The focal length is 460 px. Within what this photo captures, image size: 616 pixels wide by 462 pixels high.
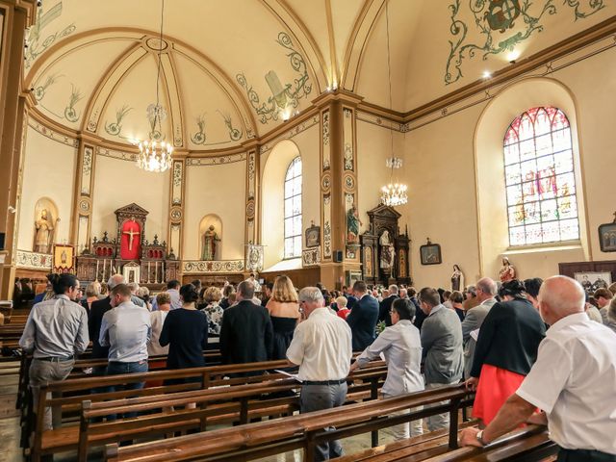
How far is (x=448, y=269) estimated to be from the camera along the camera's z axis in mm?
14406

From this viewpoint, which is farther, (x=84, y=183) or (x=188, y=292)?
(x=84, y=183)

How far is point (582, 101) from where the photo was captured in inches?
457

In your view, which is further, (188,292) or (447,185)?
(447,185)

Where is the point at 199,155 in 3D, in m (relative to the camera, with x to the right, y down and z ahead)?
(-4.73, -3.30, 19.89)

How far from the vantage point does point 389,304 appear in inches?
290

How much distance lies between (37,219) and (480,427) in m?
17.1

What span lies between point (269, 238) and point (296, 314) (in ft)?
44.0

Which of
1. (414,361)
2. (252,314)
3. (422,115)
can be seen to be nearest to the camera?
(414,361)

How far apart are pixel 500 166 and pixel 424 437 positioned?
12.8 meters

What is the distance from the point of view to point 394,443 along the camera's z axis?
2934mm

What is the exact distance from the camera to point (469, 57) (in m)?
14.2

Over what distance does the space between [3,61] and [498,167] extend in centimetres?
1289

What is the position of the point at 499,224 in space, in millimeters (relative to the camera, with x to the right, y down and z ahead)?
(5886, -193, 14023)

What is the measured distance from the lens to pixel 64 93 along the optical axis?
668 inches

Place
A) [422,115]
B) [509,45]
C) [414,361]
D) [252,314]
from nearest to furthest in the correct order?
[414,361] < [252,314] < [509,45] < [422,115]

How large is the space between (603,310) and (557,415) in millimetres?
3602

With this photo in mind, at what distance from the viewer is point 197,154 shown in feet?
65.1

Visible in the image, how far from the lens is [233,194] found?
19609 millimetres

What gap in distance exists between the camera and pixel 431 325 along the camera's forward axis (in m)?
3.92

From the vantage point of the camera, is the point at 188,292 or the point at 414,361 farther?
the point at 188,292

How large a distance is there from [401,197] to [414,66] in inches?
196

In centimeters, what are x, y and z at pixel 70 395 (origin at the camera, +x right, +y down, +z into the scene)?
(-259, 179, 496)
